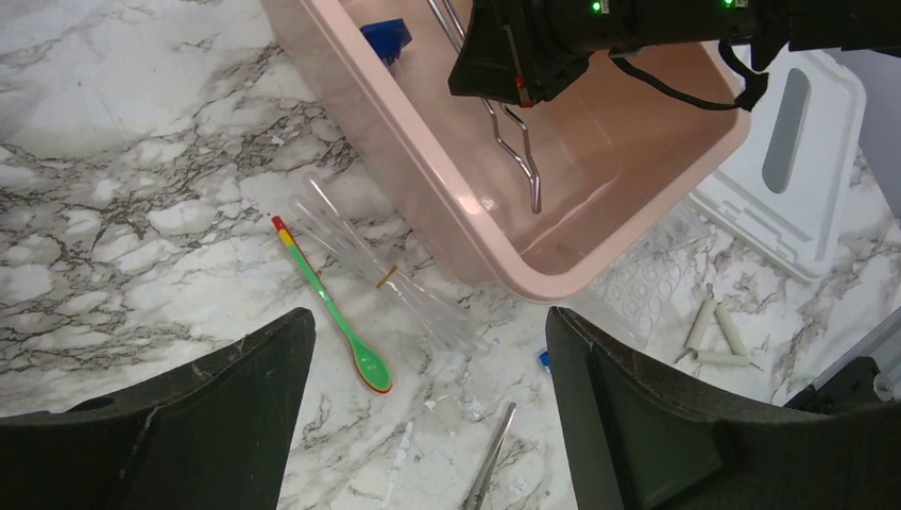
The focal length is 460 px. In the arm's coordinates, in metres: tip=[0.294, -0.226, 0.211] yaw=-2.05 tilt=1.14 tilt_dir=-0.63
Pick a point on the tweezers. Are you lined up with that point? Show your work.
Tweezers: at (479, 488)
Where the gripper would land if lowered vertically: (357, 347)
Offset right in the picture ≈ 0.095 m
Offset up in the picture ≈ -0.100 m
Picture right, in the arm's axes = (cos(yaw), sin(yaw)) = (cos(-2.05), sin(-2.05)) = (-0.461, -0.887)
Picture up, in the arm's axes = (-sin(yaw), cos(yaw)) = (0.887, -0.461)
Move = offset right × picture right + offset up × picture up = 0.095 × (-0.461, -0.887) + (-0.100) × (0.887, -0.461) = (-0.132, -0.038) m
Target = tip + move = (0.294, -0.226) + (-0.132, -0.038) = (0.162, -0.264) m
Length of the move = √((-0.132)² + (-0.038)²) = 0.137 m
Lined up (within 0.02 m)? 0.137 ≥ 0.02, so no
